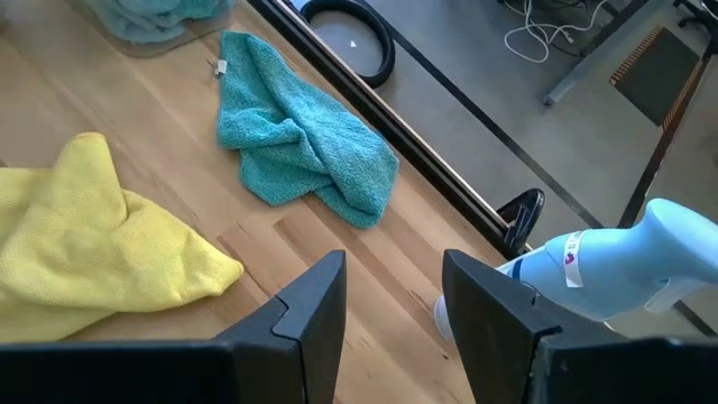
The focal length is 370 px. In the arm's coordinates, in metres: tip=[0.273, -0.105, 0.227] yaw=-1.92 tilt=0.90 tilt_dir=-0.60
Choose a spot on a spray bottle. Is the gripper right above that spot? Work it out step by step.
Spray bottle: pixel (607, 271)
Spot straight below the gripper: (296, 353)
Error right in the image ≈ 0.153 m
Error up in the image ≈ 0.029 m
Image right, in the arm's axes = (cos(yaw), sin(yaw)) = (cos(-1.92), sin(-1.92)) = (-0.342, -0.940)
Image up, in the arm's axes = (-sin(yaw), cos(yaw)) = (0.940, -0.342)
Move = error right × image right + error up × image up = 0.153 × (-0.342, -0.940) + 0.029 × (0.940, -0.342) = (-0.025, -0.154) m
Target = tip + move = (0.273, -0.105) + (-0.025, -0.154) = (0.248, -0.259) m
Length of the move = √((-0.025)² + (-0.154)²) = 0.156 m
Lined up (within 0.02 m)? 0.156 ≥ 0.02, so no
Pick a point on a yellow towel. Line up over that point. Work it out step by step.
Yellow towel: pixel (103, 257)
Spot straight below the gripper: (296, 353)
Error right in the image ≈ -0.154 m
Error up in the image ≈ 0.057 m
Image right, in the arm's axes = (cos(yaw), sin(yaw)) = (cos(-1.92), sin(-1.92)) = (-0.342, -0.940)
Image up, in the arm's axes = (-sin(yaw), cos(yaw)) = (0.940, -0.342)
Move = error right × image right + error up × image up = -0.154 × (-0.342, -0.940) + 0.057 × (0.940, -0.342) = (0.106, 0.125) m
Target = tip + move = (0.273, -0.105) + (0.106, 0.125) = (0.379, 0.020) m
Length of the move = √(0.106² + 0.125²) = 0.164 m
Lined up already (within 0.02 m)? 0.164 ≥ 0.02, so no
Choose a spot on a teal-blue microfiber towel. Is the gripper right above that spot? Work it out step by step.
Teal-blue microfiber towel: pixel (310, 149)
Spot straight below the gripper: (296, 353)
Error right in the image ≈ -0.008 m (measured parallel to the ground, though from here the point appears right of the landing spot)
Error up in the image ≈ 0.188 m
Image right, in the arm's axes = (cos(yaw), sin(yaw)) = (cos(-1.92), sin(-1.92)) = (-0.342, -0.940)
Image up, in the arm's axes = (-sin(yaw), cos(yaw)) = (0.940, -0.342)
Move = error right × image right + error up × image up = -0.008 × (-0.342, -0.940) + 0.188 × (0.940, -0.342) = (0.179, -0.057) m
Target = tip + move = (0.273, -0.105) + (0.179, -0.057) = (0.452, -0.162) m
Length of the move = √(0.179² + (-0.057)²) = 0.188 m
Lined up (within 0.02 m)? 0.188 ≥ 0.02, so no
